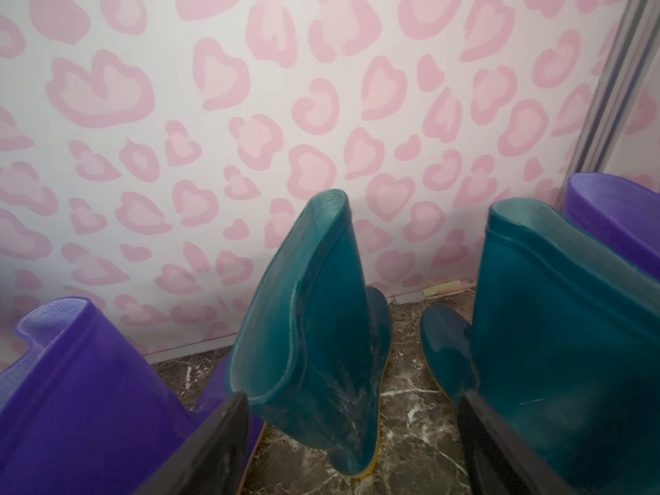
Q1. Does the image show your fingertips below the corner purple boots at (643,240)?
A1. yes

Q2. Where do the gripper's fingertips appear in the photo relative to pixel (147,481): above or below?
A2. above

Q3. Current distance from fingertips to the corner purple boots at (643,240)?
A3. around 0.196 m

